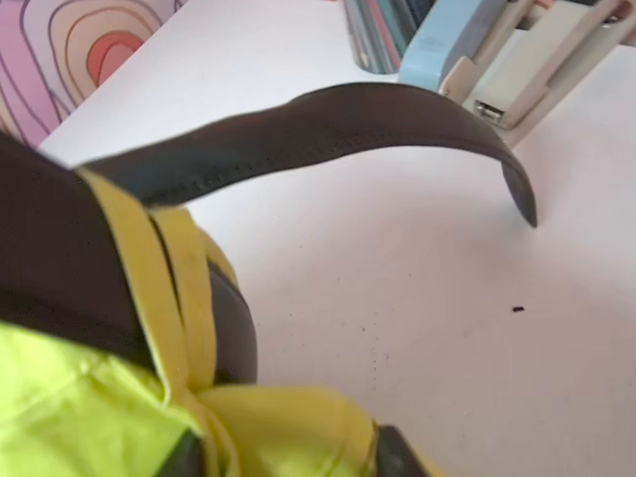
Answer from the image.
point-to-point distance the surface at (x=612, y=87)–the surface at (x=188, y=418):
13.7 inches
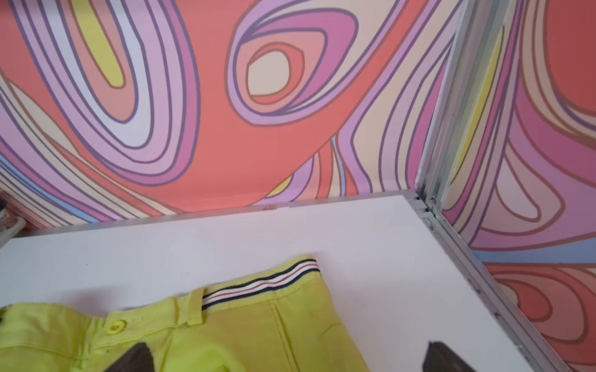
point-to-point distance the surface at (x=86, y=336)–the surface at (x=103, y=265):
4.4 inches
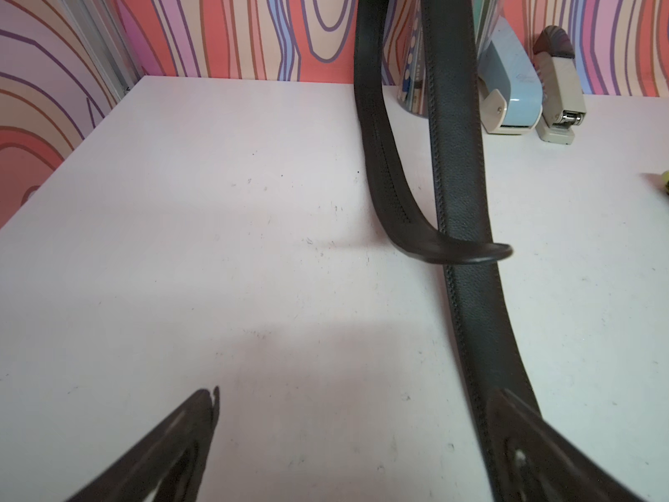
point-to-point distance the surface at (x=470, y=18)–the surface at (x=313, y=81):
10.1 inches
